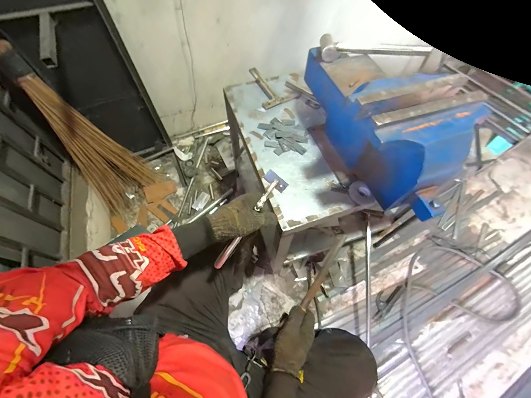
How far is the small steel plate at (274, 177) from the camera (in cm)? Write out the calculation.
Opposite edges: (266, 173), (285, 189)
True size ≈ 5.0 cm
Apparent size = √((285 − 266)² + (189 − 173)²) = 25 px
Focal length ≈ 230 px
Distance = focal length × true size ÷ apparent size = 230 × 5.0 ÷ 25 = 46.0 cm
